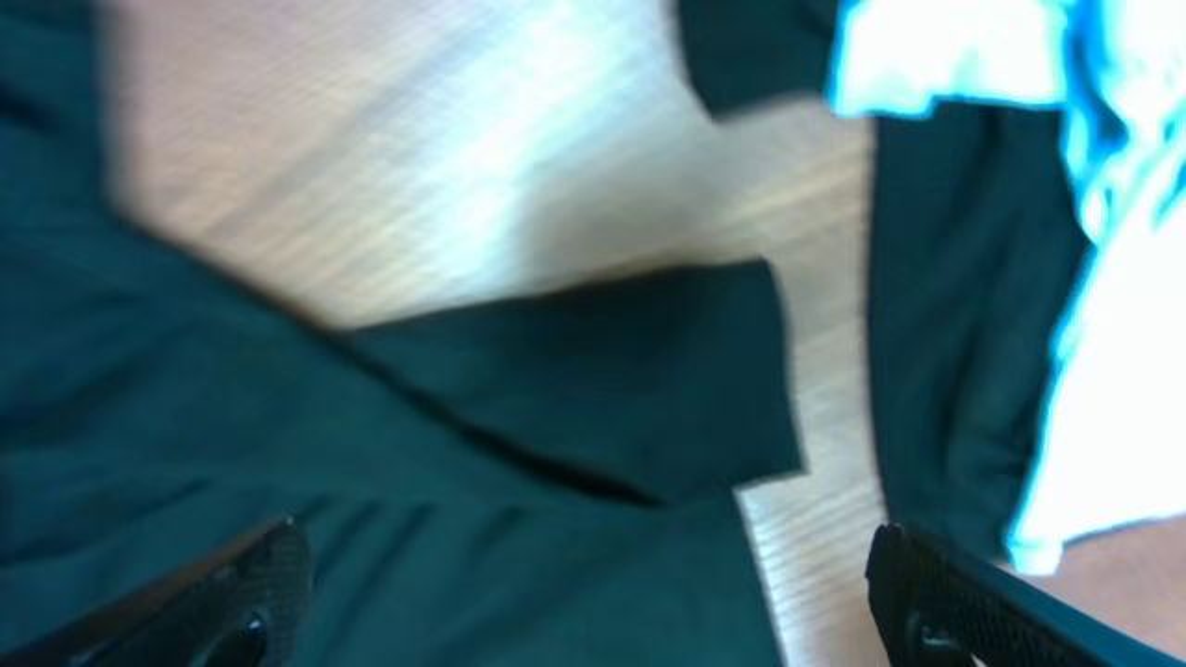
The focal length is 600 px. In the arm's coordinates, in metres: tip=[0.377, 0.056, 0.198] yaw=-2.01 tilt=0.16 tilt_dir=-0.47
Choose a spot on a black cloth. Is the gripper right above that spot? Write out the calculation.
Black cloth: at (504, 447)
Where the gripper would land: (588, 288)
Error right in the picture ≈ -0.043 m
Error up in the picture ≈ -0.085 m
Picture right, in the arm's axes = (cos(yaw), sin(yaw)) = (cos(-2.01), sin(-2.01)) = (-0.425, -0.905)
Picture up, in the arm's axes = (-sin(yaw), cos(yaw)) = (0.905, -0.425)
Move = error right × picture right + error up × picture up = -0.043 × (-0.425, -0.905) + (-0.085) × (0.905, -0.425) = (-0.059, 0.075) m
Goal = tip + move = (0.377, 0.056) + (-0.059, 0.075) = (0.318, 0.131) m
Distance to move = √((-0.059)² + 0.075²) = 0.095 m
Lined up (within 0.02 m)? 0.095 ≥ 0.02, so no
